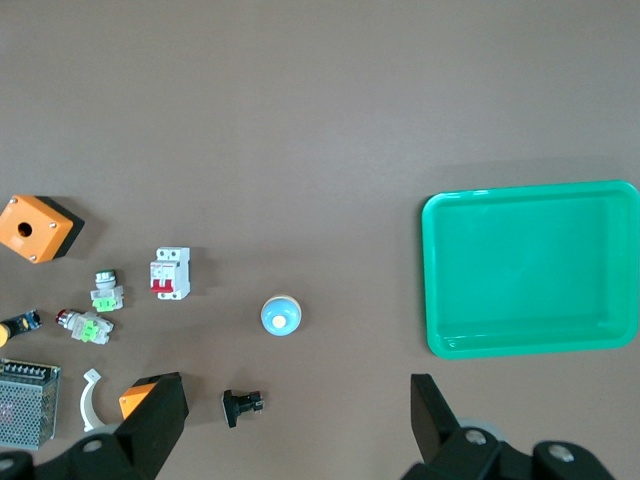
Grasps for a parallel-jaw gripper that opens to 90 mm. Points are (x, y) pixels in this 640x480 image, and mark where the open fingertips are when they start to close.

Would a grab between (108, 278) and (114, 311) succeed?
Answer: No

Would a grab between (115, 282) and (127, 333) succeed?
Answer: No

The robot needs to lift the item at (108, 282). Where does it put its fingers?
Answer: [[92, 276], [135, 298]]

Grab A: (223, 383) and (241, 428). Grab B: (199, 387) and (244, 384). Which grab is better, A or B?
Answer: A

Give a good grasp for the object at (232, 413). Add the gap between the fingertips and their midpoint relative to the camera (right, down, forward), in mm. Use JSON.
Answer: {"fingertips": [[223, 388], [258, 415]], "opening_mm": 74, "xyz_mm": [-135, 267, 641]}

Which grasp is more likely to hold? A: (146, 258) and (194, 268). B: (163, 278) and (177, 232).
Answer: A

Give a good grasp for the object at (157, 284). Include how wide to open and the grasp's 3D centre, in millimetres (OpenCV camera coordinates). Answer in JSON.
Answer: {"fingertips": [[151, 250], [184, 299]], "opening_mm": 90, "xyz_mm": [-234, 51, 586]}

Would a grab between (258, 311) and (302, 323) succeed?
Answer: Yes

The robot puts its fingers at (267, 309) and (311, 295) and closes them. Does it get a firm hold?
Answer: No

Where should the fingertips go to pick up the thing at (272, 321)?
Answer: [[258, 303], [305, 321]]

